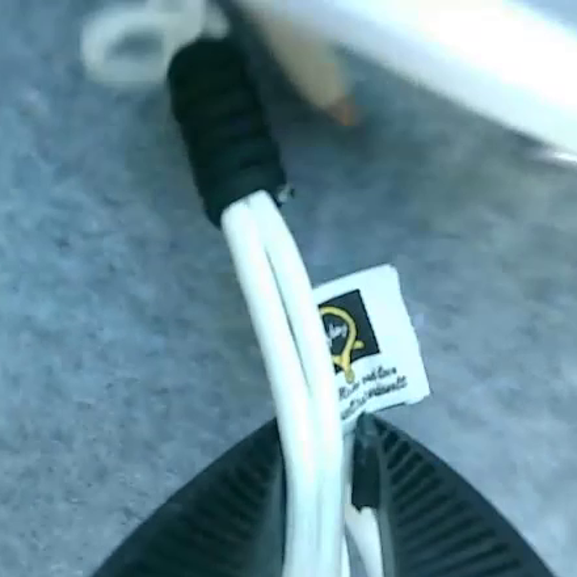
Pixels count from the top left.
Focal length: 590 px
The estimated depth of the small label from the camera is 129 mm.
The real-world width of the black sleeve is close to 16 mm.
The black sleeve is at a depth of 112 mm.
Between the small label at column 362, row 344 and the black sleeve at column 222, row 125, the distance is 52 mm.
